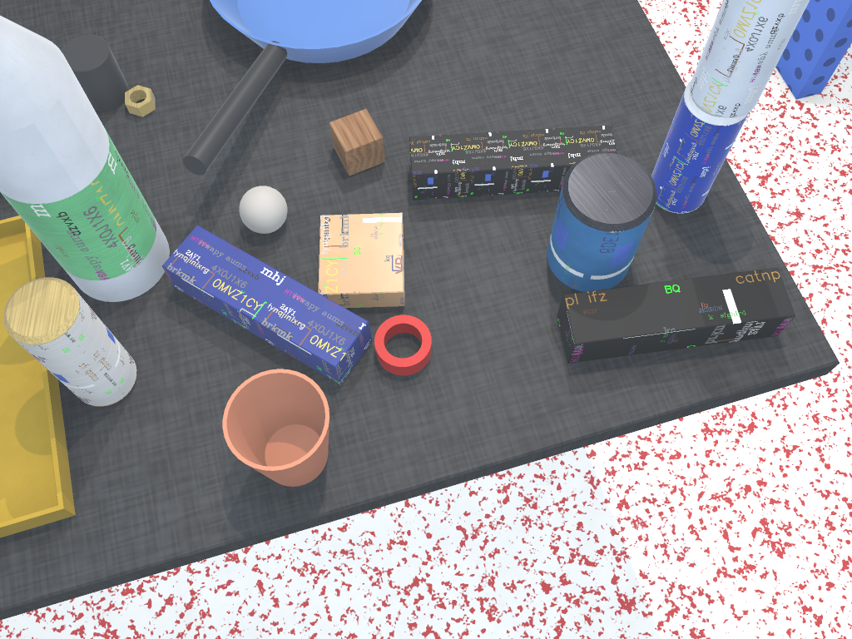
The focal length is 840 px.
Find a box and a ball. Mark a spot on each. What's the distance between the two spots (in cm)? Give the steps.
Box: pixel (673, 314), depth: about 68.1 cm
Ball: pixel (263, 210), depth: about 73.3 cm
Difference in the image plane: about 35.6 cm
Depth difference = 73.3 - 68.1 = 5.2 cm
Total distance = sqrt(difference in the image plane^2 + depth difference^2) = sqrt(35.6^2 + 5.2^2) = 36.0 cm
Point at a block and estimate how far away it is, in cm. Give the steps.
Pixel: (357, 141)
Edge pixels: (348, 116), (368, 168)
Apparent size = sqrt((368 - 348)^2 + (168 - 116)^2) = 56 px
Actual size: about 5.1 cm
Depth = focal length * actual size / apparent size = 840 * 5.1 / 56 = 76.5 cm
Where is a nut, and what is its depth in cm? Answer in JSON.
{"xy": [137, 96], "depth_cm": 83.3}
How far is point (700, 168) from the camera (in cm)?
70.4
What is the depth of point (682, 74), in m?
1.80
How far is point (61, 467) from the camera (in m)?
0.66
